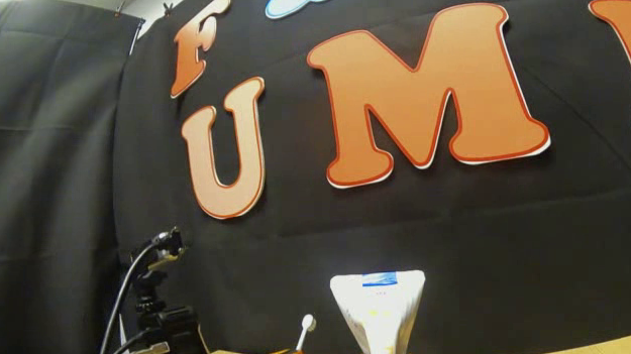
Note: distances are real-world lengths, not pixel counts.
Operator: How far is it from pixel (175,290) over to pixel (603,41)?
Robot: Approximately 1.128 metres
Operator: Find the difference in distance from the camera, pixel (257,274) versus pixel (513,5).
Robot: Approximately 0.234 metres
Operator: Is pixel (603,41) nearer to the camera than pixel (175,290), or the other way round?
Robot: Pixel (603,41)
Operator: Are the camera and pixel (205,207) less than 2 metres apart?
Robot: Yes
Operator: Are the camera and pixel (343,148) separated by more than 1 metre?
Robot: No
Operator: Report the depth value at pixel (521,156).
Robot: Approximately 0.377 metres
